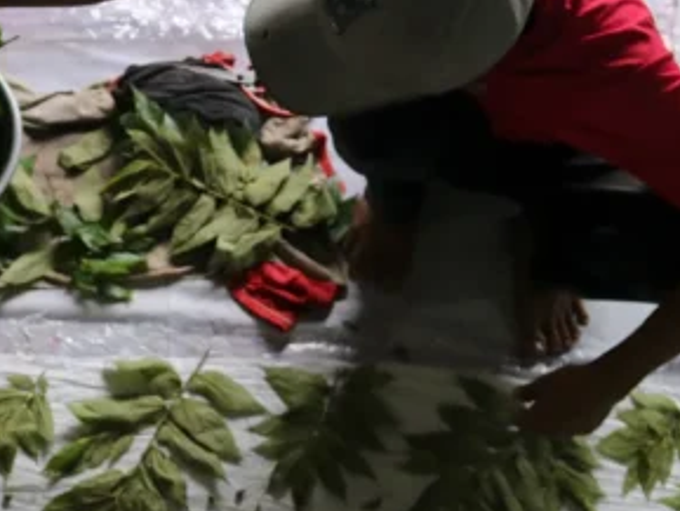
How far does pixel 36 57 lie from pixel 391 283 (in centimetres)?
57

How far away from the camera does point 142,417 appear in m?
1.43

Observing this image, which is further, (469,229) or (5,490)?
(469,229)

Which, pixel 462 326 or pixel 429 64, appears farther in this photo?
pixel 462 326

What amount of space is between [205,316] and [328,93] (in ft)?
1.62

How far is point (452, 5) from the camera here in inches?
40.4

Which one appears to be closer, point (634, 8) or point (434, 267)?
point (634, 8)

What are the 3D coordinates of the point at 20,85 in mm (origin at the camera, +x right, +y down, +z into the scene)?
(-423, -226, 1630)

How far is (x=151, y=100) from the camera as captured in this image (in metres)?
1.60

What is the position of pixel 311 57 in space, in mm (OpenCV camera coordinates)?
(-25, -171, 1104)

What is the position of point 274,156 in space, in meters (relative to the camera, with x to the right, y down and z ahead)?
(-0.09, -0.13, 1.63)

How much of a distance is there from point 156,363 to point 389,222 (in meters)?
0.33

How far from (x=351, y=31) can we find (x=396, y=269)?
569mm

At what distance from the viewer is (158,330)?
1.52 metres

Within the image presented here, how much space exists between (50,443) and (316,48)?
59 cm

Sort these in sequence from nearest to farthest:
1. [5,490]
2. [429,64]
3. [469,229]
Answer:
1. [429,64]
2. [5,490]
3. [469,229]

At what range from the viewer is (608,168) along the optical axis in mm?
1380

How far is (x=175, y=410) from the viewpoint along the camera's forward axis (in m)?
1.45

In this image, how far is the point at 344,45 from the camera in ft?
3.49

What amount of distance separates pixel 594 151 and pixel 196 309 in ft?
1.77

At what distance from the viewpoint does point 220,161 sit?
1.57 m

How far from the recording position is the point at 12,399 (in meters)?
1.42

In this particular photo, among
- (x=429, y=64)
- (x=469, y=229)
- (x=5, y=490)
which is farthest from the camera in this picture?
(x=469, y=229)
